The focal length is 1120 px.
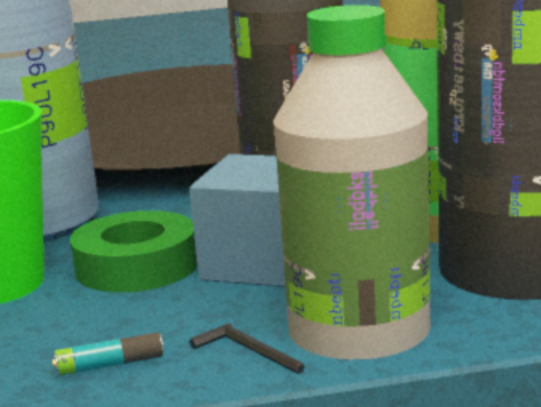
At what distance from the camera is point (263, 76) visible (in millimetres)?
576

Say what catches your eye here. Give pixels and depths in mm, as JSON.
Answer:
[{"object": "battery", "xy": [108, 353], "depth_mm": 460}, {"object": "jar", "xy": [12, 52], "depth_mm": 570}, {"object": "bottle", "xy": [354, 194], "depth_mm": 432}]

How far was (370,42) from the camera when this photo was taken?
43.1 centimetres

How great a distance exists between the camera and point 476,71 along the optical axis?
47.3 centimetres

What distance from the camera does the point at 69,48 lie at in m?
0.596

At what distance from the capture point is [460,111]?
19.12 inches

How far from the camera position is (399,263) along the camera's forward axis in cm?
44.6

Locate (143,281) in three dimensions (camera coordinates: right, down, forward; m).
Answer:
(-0.061, 0.037, 0.536)

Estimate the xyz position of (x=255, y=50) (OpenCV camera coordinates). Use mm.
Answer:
(-8, -77, 573)

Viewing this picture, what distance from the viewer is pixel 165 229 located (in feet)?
1.837

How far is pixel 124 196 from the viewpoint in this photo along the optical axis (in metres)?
0.674
